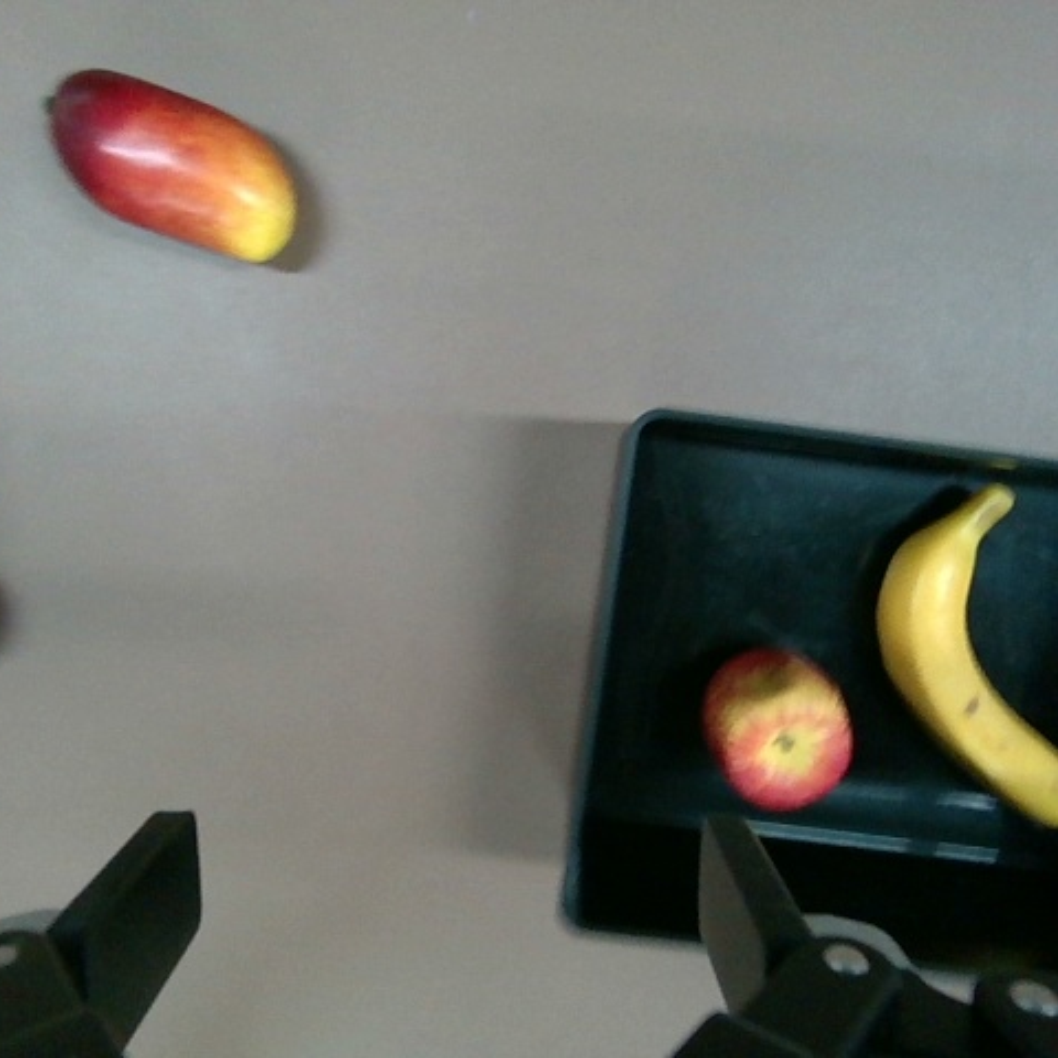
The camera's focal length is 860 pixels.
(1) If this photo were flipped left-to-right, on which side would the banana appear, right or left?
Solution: Left.
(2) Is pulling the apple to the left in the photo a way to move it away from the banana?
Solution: Yes.
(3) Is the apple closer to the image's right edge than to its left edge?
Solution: Yes.
